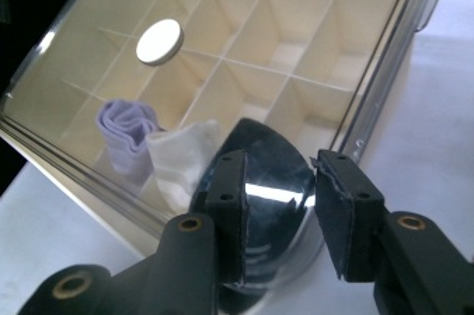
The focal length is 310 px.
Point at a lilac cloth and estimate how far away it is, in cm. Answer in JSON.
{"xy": [125, 118], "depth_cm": 19.8}
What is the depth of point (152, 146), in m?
0.17
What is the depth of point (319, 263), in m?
0.18
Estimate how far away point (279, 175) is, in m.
0.12
